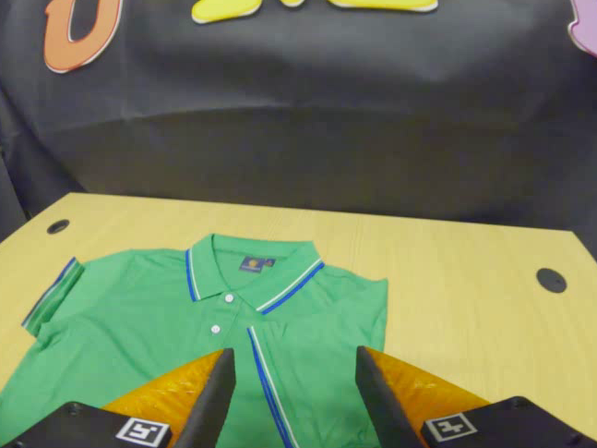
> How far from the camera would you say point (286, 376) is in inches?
8.5
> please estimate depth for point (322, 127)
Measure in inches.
15.6
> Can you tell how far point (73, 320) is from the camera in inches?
9.9
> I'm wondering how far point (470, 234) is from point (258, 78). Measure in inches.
16.1
